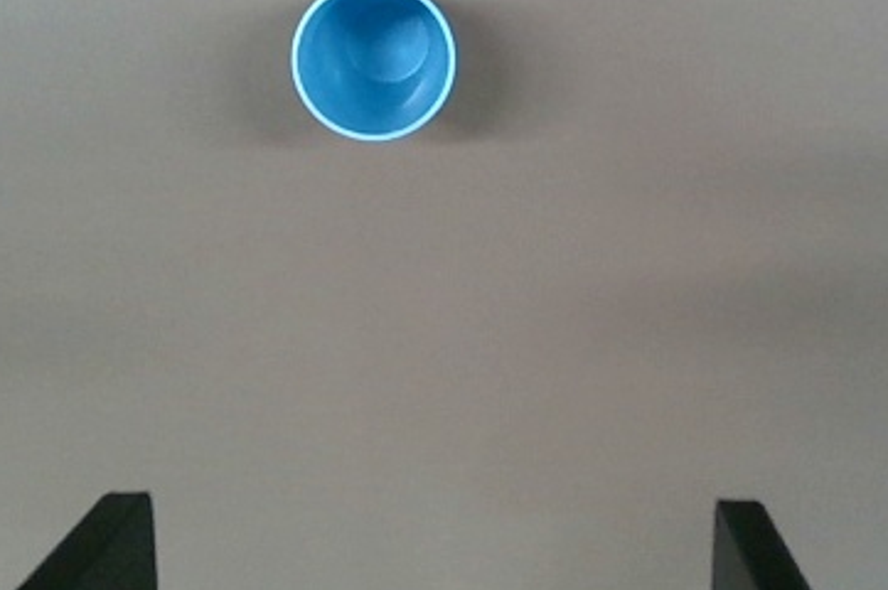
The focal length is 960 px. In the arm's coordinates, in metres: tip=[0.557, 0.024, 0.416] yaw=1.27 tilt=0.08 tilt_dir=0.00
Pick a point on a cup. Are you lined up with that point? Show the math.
Cup: at (370, 45)
Spot straight below the gripper: (463, 138)
Offset right in the picture ~ -0.054 m
Offset up in the picture ~ 0.058 m
Picture right, in the arm's axes = (cos(yaw), sin(yaw)) = (cos(1.27), sin(1.27)) = (0.296, 0.955)
Picture up, in the arm's axes = (-sin(yaw), cos(yaw)) = (-0.955, 0.296)
Move = offset right * picture right + offset up * picture up = -0.054 * (0.296, 0.955) + 0.058 * (-0.955, 0.296) = (-0.071, -0.034) m
Goal = tip + move = (0.557, 0.024) + (-0.071, -0.034) = (0.486, -0.010) m
Distance to move = sqrt((-0.071)**2 + (-0.034)**2) = 0.079 m
Lined up (within 0.02 m)? 0.079 >= 0.02, so no
